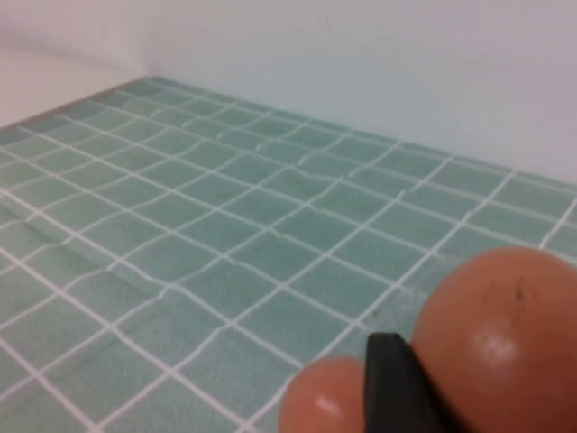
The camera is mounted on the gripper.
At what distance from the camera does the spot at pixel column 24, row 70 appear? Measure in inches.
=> roughly 27.5 in
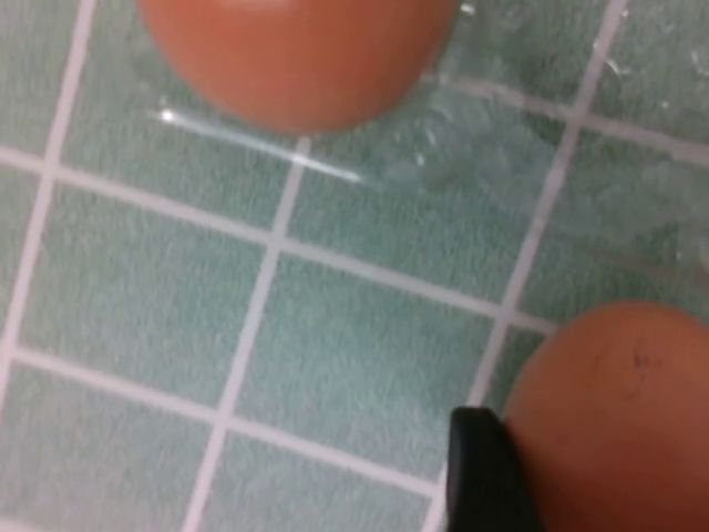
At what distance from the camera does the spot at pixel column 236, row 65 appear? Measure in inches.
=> roughly 3.4 in
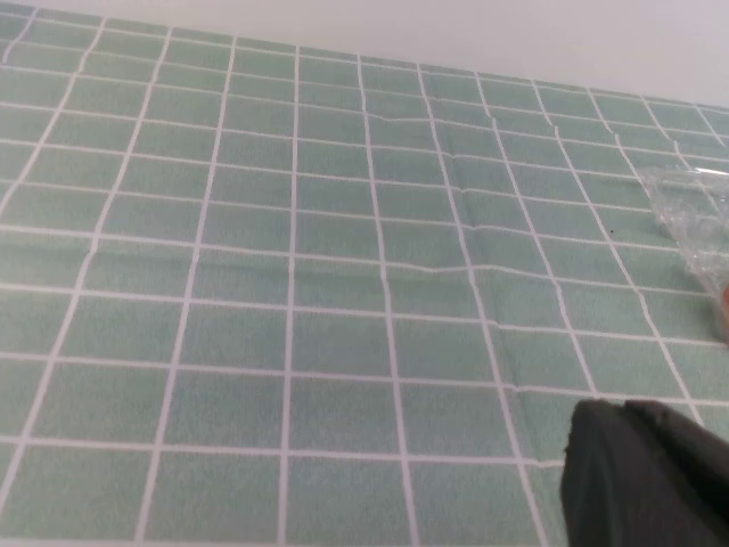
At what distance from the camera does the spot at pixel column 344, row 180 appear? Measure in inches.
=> roughly 18.2 in
